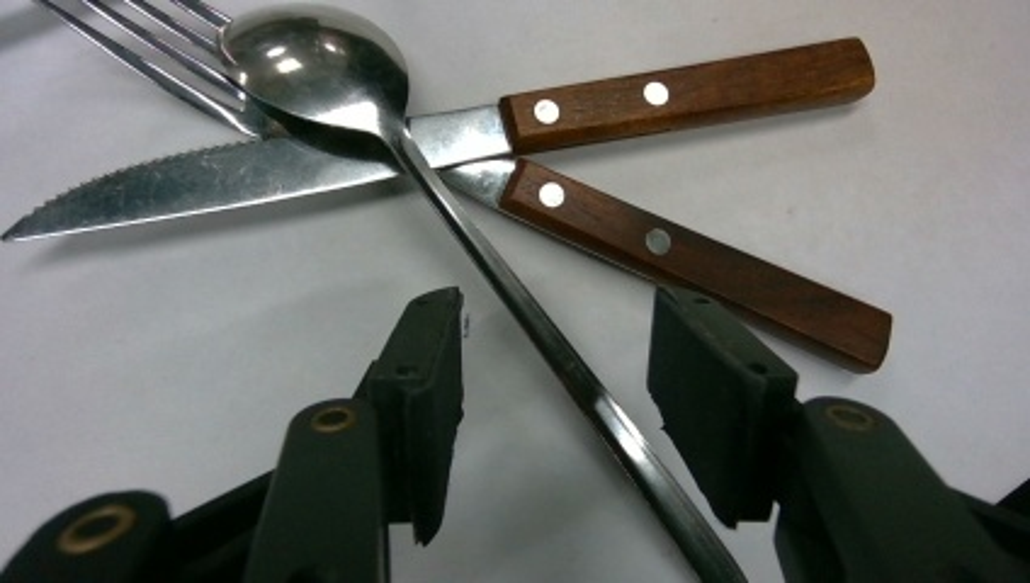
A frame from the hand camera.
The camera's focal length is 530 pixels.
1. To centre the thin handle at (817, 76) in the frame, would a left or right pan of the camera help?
right
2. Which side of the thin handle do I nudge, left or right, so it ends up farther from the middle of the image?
left
